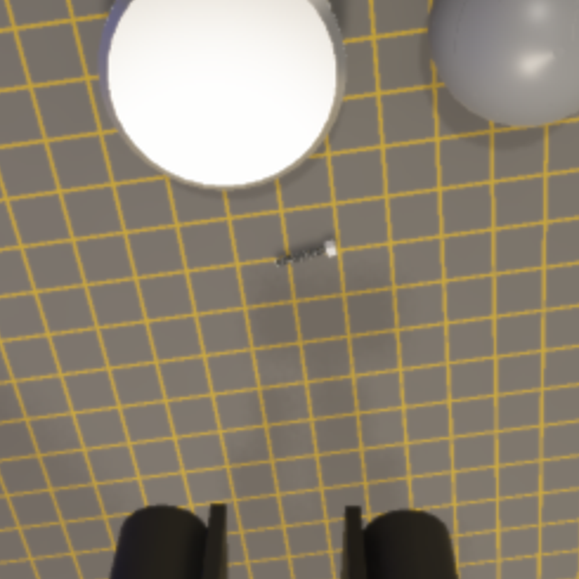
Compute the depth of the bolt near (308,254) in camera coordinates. 38.0 centimetres
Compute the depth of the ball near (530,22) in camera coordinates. 27.8 centimetres
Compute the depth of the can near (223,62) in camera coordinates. 30.8 centimetres
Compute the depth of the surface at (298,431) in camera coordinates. 43.2 centimetres
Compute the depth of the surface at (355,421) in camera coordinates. 43.0 centimetres
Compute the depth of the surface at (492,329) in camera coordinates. 40.9 centimetres
